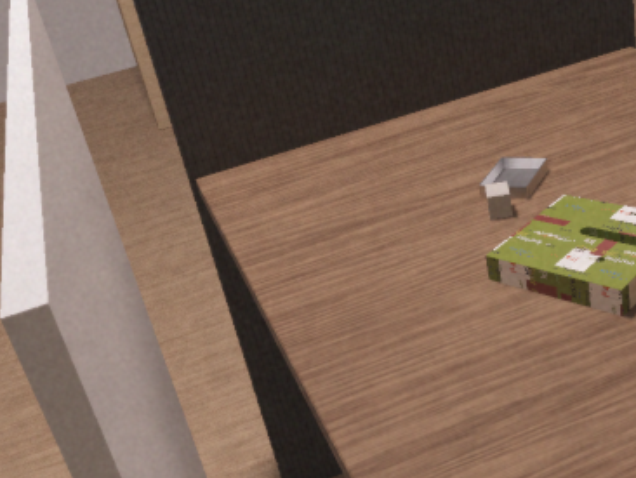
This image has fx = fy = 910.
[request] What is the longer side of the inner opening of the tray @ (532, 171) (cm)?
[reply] 9.0
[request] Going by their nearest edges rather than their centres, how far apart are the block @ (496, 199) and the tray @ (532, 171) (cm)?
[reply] 1.6
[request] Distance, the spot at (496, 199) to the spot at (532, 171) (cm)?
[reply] 14.5
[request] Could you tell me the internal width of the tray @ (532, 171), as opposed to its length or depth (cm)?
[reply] 6.5
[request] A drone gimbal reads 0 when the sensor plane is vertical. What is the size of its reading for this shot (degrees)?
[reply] 26
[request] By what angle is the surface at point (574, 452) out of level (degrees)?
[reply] 0
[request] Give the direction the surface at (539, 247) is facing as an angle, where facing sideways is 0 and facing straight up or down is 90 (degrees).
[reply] 90
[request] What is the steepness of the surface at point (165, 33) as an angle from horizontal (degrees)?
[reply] 90
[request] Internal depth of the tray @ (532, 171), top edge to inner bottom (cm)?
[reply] 1.7
